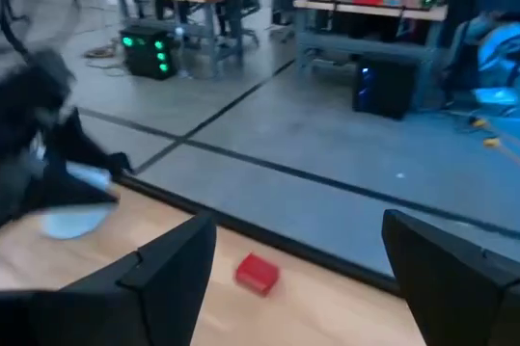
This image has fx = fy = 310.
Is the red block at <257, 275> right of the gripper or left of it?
Left.
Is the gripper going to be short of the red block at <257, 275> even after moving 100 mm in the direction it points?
Yes.
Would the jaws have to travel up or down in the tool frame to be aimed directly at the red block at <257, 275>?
Down.
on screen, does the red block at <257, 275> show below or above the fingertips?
Below.
